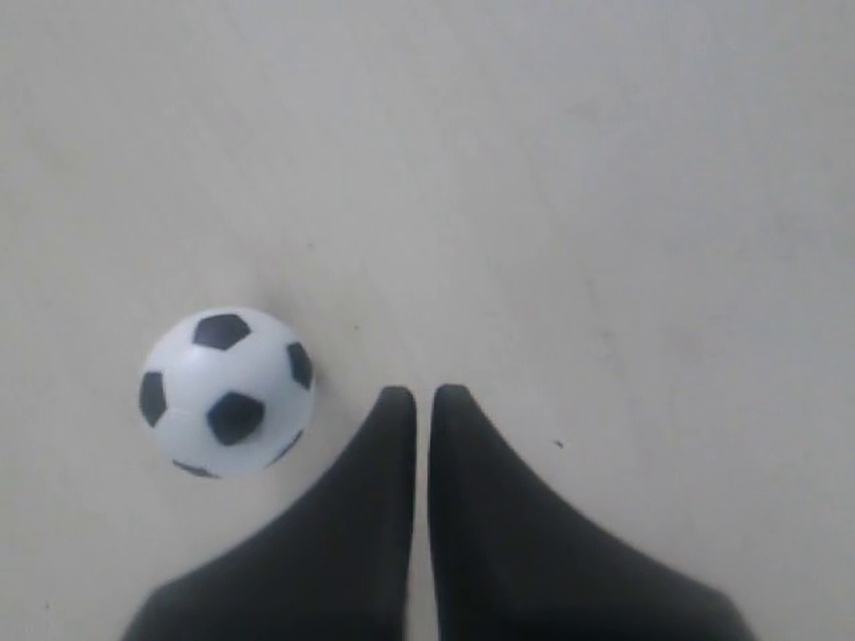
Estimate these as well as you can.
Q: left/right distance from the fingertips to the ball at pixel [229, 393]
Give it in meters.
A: I'd say 0.037m to the left.
